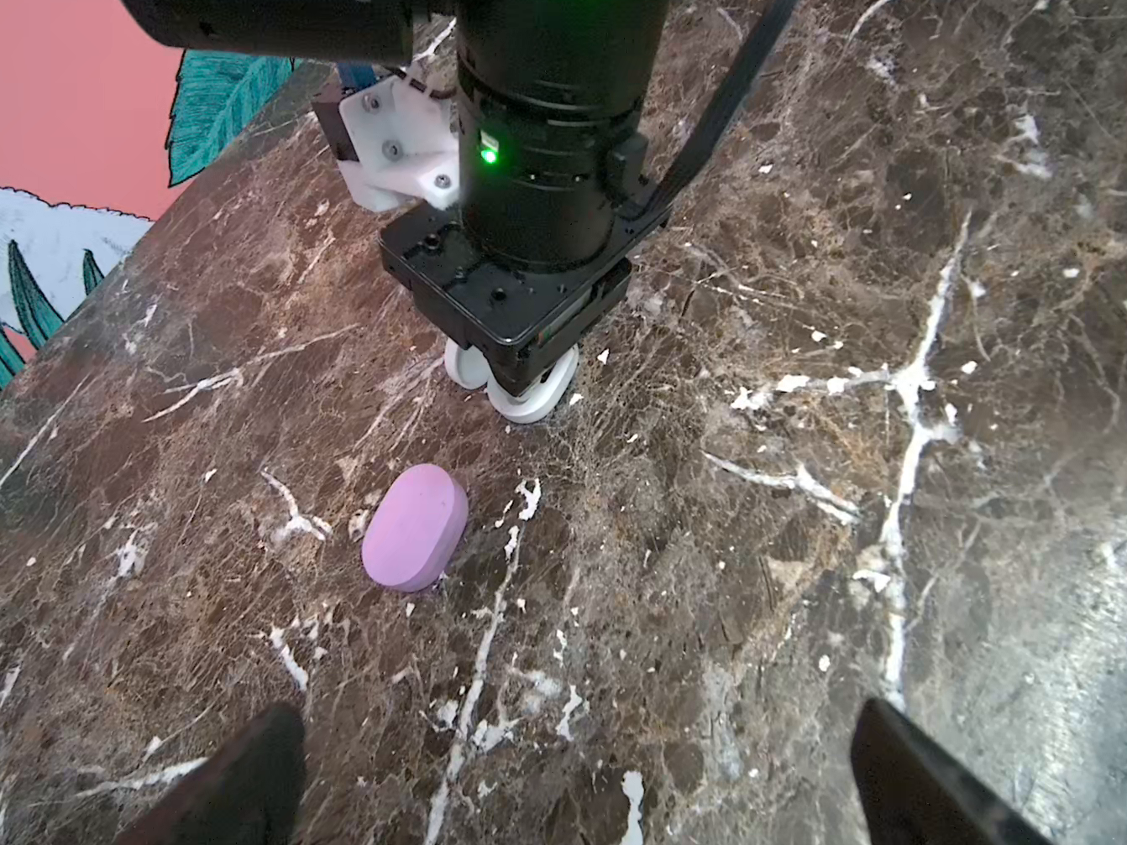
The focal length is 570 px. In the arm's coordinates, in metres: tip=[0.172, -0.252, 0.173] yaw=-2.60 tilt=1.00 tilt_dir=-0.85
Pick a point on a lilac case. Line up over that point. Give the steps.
Lilac case: at (411, 539)
Spot straight below the gripper: (673, 742)
Gap right in the picture ~ -0.116 m
Gap up in the picture ~ 0.081 m
Picture right, in the arm's axes = (cos(yaw), sin(yaw)) = (cos(-2.60), sin(-2.60)) = (-0.857, -0.516)
Picture up, in the arm's axes = (-sin(yaw), cos(yaw)) = (0.516, -0.857)
Move = gap right * picture right + gap up * picture up = -0.116 * (-0.857, -0.516) + 0.081 * (0.516, -0.857) = (0.141, -0.010) m
Target = tip + move = (0.172, -0.252) + (0.141, -0.010) = (0.313, -0.262) m
Distance to move = sqrt(0.141**2 + (-0.010)**2) = 0.141 m
Lined up to begin with (within 0.02 m)? 0.141 >= 0.02, so no
